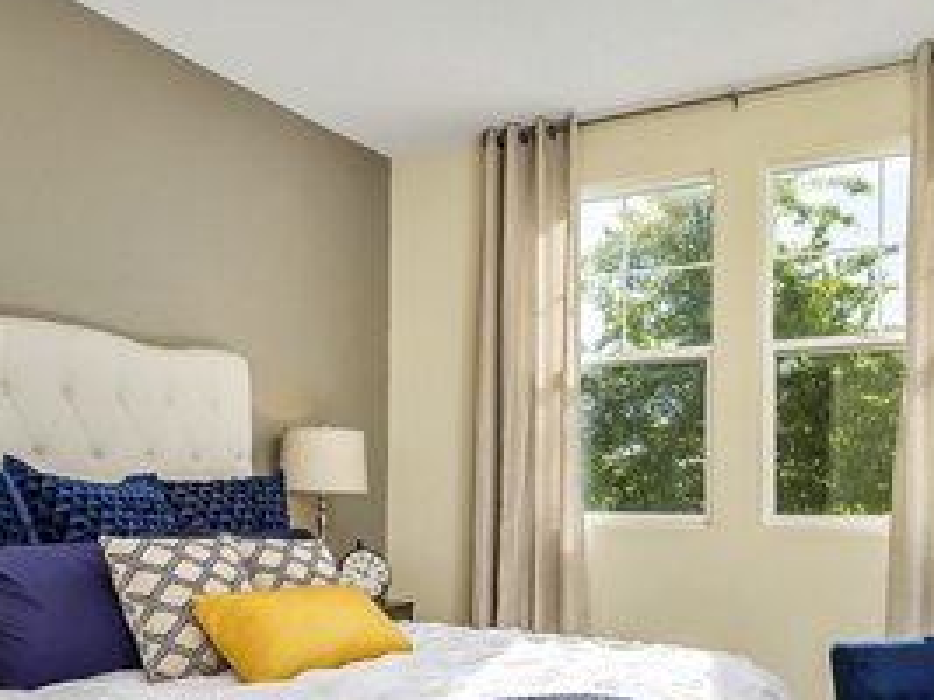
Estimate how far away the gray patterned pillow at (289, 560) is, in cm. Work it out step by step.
Endpoints: (243, 569), (336, 564)
Actual span ≈ 25.3 cm
Span in the image = sqrt((336 - 243)^2 + (569 - 564)^2) = 93 px
Focal length ≈ 1010 px
Distance from the camera = focal length * actual span / span in the image = 1010 * 25.3 / 93 = 274.8 cm
